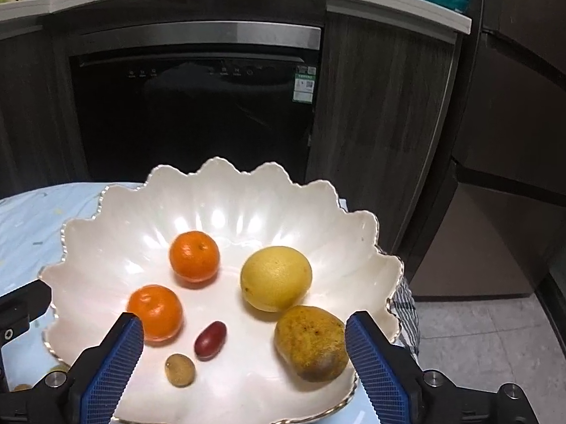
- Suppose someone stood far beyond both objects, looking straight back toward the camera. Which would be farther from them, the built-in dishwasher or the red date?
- The red date.
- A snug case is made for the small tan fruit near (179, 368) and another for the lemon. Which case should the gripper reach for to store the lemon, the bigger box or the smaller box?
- The bigger box.
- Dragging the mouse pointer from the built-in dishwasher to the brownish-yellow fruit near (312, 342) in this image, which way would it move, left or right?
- Right.
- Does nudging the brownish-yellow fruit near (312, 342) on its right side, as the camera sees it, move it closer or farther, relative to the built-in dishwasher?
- Closer.
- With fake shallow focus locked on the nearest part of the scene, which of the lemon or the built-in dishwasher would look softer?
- The built-in dishwasher.
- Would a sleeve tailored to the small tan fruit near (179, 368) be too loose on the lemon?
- No.
